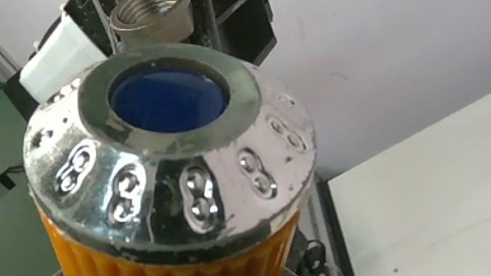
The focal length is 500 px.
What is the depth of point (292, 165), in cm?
6.2
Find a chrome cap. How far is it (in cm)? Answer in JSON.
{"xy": [191, 196], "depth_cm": 5.6}
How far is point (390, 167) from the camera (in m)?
0.709
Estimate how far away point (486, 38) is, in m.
0.706
